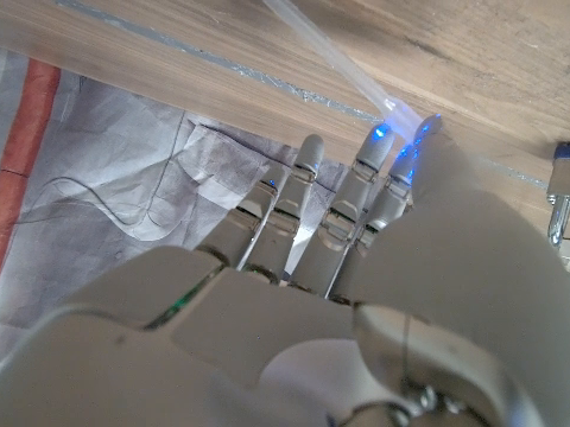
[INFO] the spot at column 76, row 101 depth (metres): 0.49
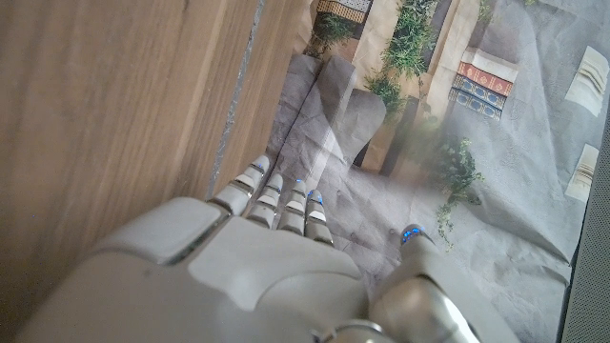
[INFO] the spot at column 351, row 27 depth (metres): 0.53
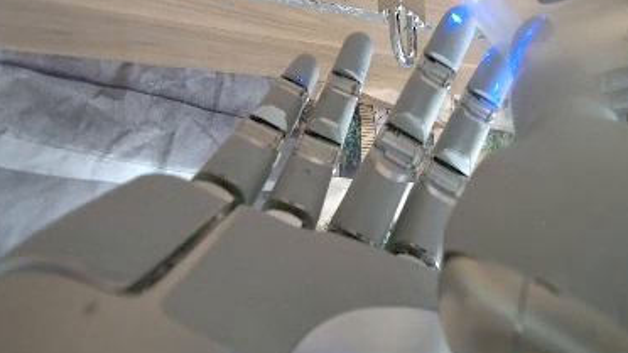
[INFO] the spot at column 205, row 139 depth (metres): 0.60
